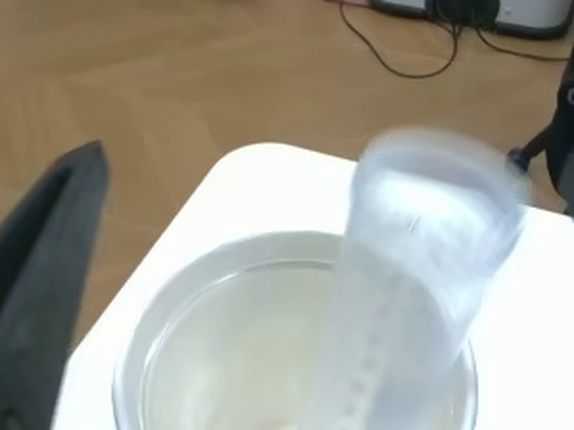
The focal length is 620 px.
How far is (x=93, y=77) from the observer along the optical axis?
1623 millimetres

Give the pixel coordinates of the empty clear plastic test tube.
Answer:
[398, 319]

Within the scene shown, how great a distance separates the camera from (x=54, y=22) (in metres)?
1.827

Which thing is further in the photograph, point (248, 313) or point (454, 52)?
point (454, 52)

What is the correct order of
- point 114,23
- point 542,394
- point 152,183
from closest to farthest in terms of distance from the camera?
point 542,394 → point 152,183 → point 114,23

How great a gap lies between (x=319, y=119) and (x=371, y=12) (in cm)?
53.2

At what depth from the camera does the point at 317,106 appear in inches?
59.66

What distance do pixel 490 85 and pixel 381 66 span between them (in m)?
0.284

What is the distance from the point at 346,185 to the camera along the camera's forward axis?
11.74 inches

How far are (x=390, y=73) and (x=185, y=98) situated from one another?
0.535 m

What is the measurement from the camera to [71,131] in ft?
4.826

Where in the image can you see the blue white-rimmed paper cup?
(296, 381)

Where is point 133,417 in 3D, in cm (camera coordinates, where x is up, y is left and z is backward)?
(-4.1, 3.1, -12.6)

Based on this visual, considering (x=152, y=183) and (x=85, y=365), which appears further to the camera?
(x=152, y=183)

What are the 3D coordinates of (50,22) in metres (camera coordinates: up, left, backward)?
(0.578, 0.707, -1.828)

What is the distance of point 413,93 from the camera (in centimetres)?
154.5

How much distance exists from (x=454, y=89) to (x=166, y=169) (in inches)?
29.38

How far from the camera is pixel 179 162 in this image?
54.69 inches

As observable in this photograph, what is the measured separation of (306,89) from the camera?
1.567 meters
